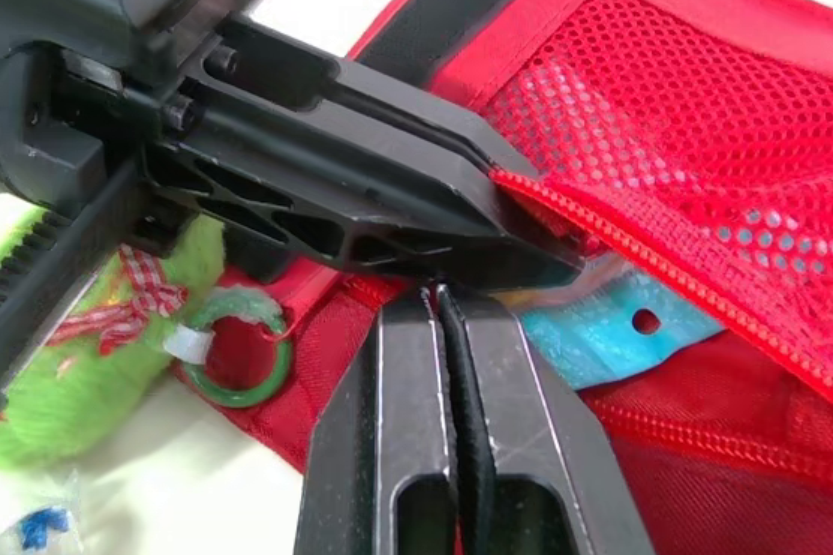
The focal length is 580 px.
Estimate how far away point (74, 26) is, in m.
0.078
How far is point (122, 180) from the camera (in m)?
0.096
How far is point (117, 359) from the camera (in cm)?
13.1
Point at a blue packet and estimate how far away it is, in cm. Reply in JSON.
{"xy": [610, 315], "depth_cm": 11.2}
